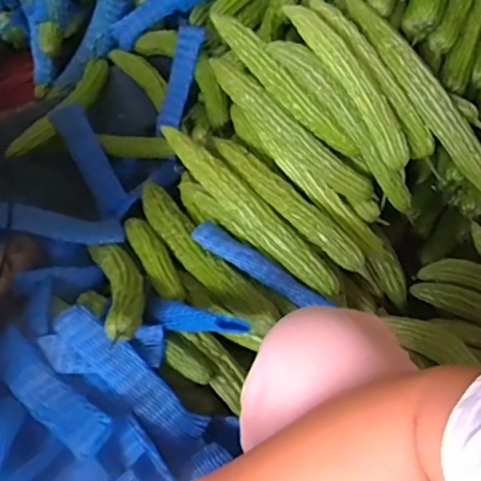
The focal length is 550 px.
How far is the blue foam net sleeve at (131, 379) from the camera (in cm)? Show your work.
Edges: (58, 314), (199, 437)
True size ≈ 25.1 cm
Apparent size = sqrt((199 - 58)^2 + (437 - 314)^2) = 187 px
Distance = focal length * true size / apparent size = 550 * 25.1 / 187 = 73.8 cm
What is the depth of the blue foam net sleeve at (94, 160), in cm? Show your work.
Edges: (62, 107), (119, 214)
True size ≈ 22.4 cm
Apparent size = sqrt((119 - 62)^2 + (214 - 107)^2) = 121 px
Distance = focal length * true size / apparent size = 550 * 22.4 / 121 = 101.8 cm
